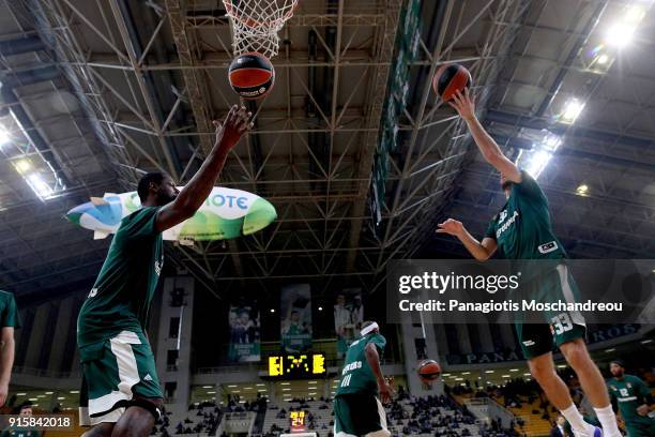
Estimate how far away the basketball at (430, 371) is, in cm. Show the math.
Opposite edges: (417, 370), (441, 370)
Actual size ≈ 31.1 cm
Apparent size = 441 − 417 = 24 px
Focal length ≈ 500 px
Distance from the camera = focal length × actual size / apparent size = 500 × 31.1 / 24 = 647.9 cm
